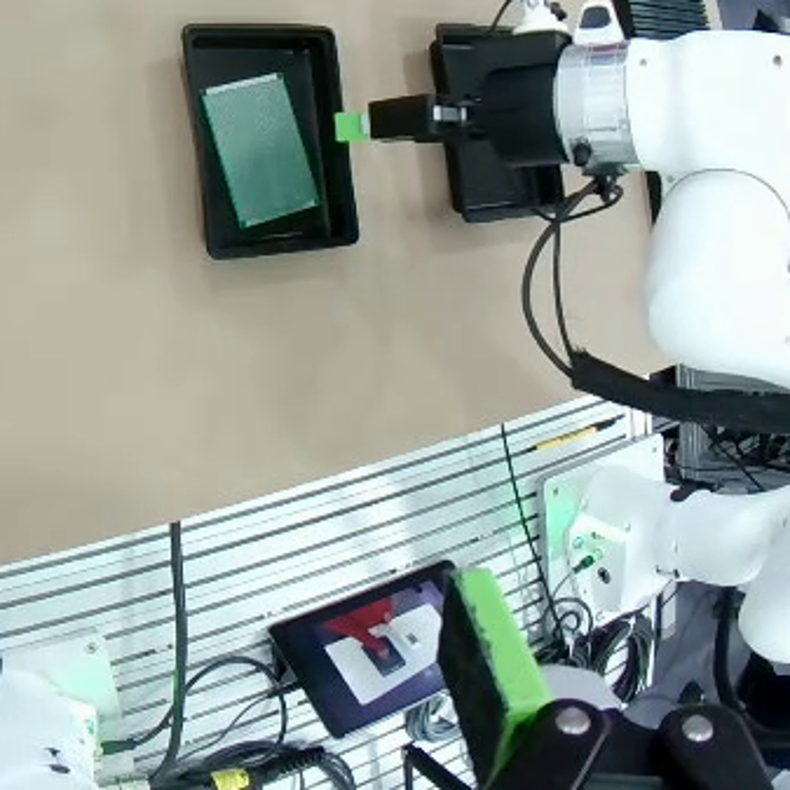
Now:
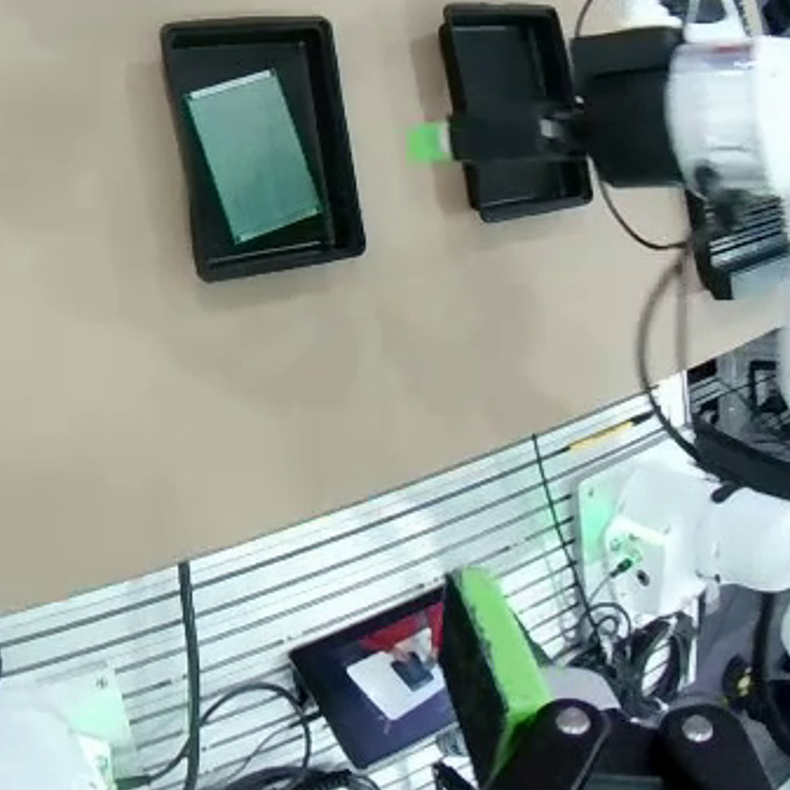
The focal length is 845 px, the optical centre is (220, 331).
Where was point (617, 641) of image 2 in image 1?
[579, 637]
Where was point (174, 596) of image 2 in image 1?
[164, 566]
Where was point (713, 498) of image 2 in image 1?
[672, 498]
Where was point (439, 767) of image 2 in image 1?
[409, 750]
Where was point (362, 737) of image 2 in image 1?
[338, 714]
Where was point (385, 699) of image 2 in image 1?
[358, 682]
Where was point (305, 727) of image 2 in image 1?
[282, 702]
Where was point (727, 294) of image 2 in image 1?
hidden
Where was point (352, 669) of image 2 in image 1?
[329, 648]
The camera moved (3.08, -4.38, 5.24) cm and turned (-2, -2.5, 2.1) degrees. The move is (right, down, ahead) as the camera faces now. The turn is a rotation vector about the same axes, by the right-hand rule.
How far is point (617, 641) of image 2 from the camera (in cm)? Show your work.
Same point in image 1: (579, 637)
Lens distortion: too large to triangulate
Depth by eye ≈ 96.2 cm
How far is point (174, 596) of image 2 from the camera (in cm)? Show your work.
Same point in image 1: (164, 566)
Lens distortion: too large to triangulate
Depth by eye ≈ 77.1 cm
